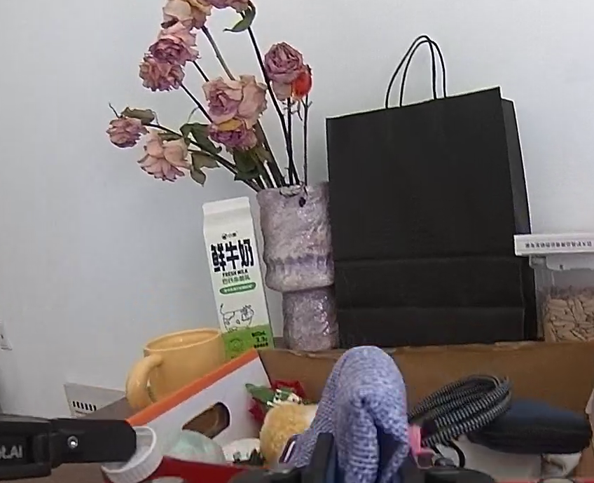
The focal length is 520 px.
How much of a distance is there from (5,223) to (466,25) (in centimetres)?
140.1

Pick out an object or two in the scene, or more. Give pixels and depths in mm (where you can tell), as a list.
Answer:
- purple woven pouch [368,434]: 107 mm
- cap [139,455]

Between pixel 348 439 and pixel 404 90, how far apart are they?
2.297ft

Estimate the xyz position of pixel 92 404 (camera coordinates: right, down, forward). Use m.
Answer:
(-0.561, 0.413, 1.277)

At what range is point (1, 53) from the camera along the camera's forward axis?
4.700 feet

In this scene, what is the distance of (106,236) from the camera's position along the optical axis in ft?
3.784

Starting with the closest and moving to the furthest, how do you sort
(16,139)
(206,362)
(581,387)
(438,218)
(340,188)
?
(581,387)
(206,362)
(438,218)
(340,188)
(16,139)

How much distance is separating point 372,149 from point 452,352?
336 millimetres

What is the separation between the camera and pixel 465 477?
3.38 inches

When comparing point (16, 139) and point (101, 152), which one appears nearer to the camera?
point (101, 152)

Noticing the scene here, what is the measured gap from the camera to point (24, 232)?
4.536ft

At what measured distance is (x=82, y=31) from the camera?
117.1 centimetres

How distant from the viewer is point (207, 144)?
0.800 m

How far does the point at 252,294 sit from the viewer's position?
0.738m

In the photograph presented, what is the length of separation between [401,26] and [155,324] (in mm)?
765

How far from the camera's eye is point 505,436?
0.832 feet

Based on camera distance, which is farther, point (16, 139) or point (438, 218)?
point (16, 139)

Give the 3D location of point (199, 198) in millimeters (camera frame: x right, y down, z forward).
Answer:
(-185, -85, 982)
